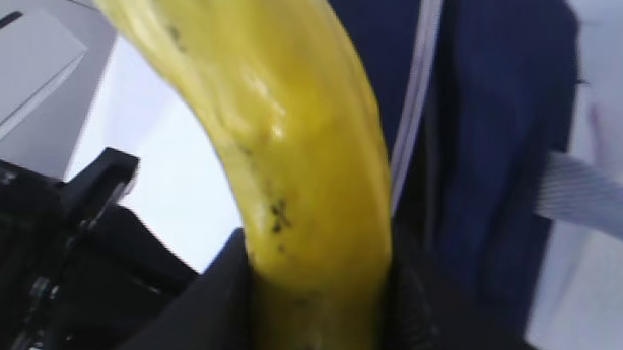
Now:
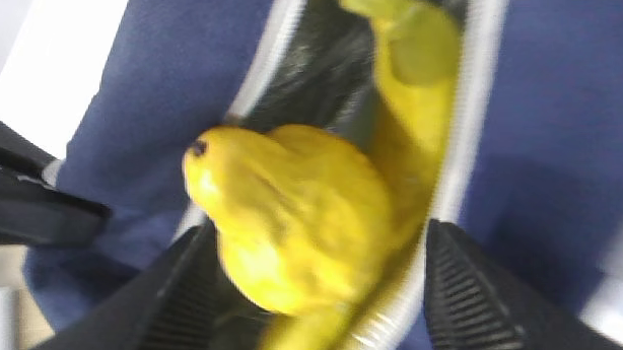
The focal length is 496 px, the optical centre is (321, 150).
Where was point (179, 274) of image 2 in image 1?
on the gripper
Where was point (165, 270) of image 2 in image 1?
on the gripper
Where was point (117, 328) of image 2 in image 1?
on the gripper
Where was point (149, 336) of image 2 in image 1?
on the gripper
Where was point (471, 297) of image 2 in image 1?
on the gripper
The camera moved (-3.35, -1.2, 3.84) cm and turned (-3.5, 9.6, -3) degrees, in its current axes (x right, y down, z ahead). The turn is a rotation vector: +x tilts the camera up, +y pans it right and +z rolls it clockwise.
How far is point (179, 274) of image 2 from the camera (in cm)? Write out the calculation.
Match in image 1: it moves with the camera, so can't triangulate
Estimated depth ≈ 9.2 cm
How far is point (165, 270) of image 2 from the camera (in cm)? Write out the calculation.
Match in image 1: it moves with the camera, so can't triangulate
Estimated depth ≈ 9.3 cm
